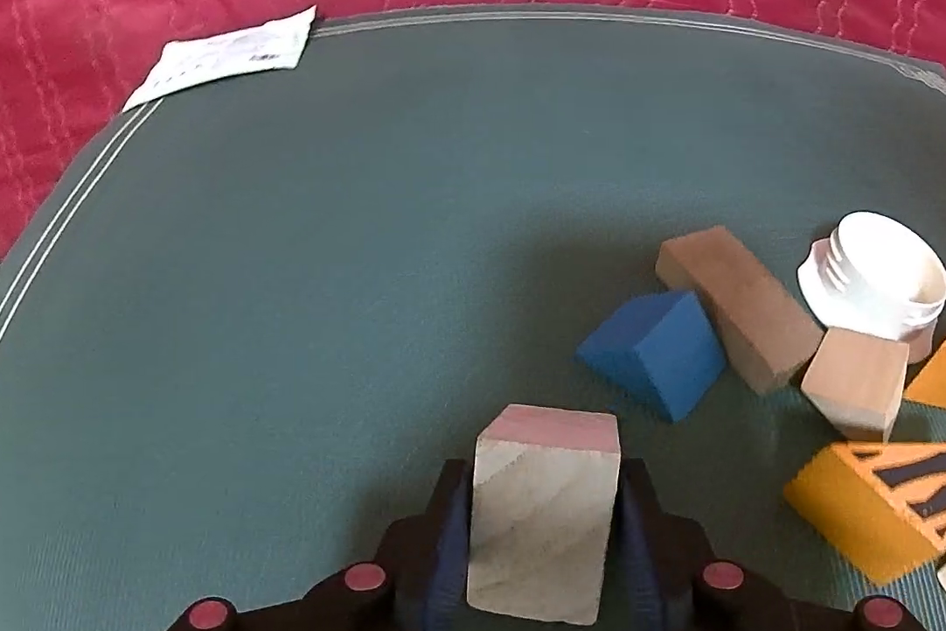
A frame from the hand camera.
The brown bar would linger in the frame longest under a pan in which direction, left or right? right
If the image is covered over from the bottom upward, is the white jar lid hidden before the white paper slip? yes
A robot ignoring depth compares the image sizes of the white paper slip and the white jar lid. Would it overestimate or underestimate the true size of the white jar lid relative to the white paper slip? overestimate
If the image is read out row by row starting from the top, is the brown bar reached before the white paper slip? no
To get the white jar lid sharp after focusing on the white paper slip, would the focus have to move farther out? no
To shift a digital zoom from framing the blue block seen at x=654, y=352 to framing the white paper slip, which horizontal direction must the view pan in the image, right or left? left
